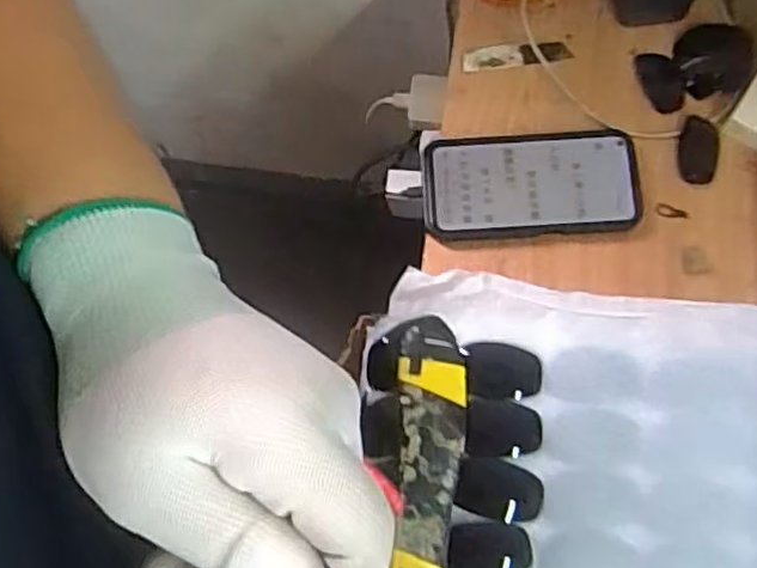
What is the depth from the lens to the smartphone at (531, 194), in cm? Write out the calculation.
Opposite edges: (422, 192), (640, 181)
Actual size across the view ~ 17.0 cm
Apparent size = sqrt((640 - 422)**2 + (192 - 181)**2) = 218 px
Focal length ~ 740 px
Distance = focal length * actual size / apparent size = 740 * 17.0 / 218 = 57.7 cm
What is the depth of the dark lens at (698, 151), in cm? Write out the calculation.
Opposite edges: (701, 116), (694, 187)
Actual size across the view ~ 5.5 cm
Apparent size = sqrt((701 - 694)**2 + (187 - 116)**2) = 71 px
Distance = focal length * actual size / apparent size = 740 * 5.5 / 71 = 57.3 cm
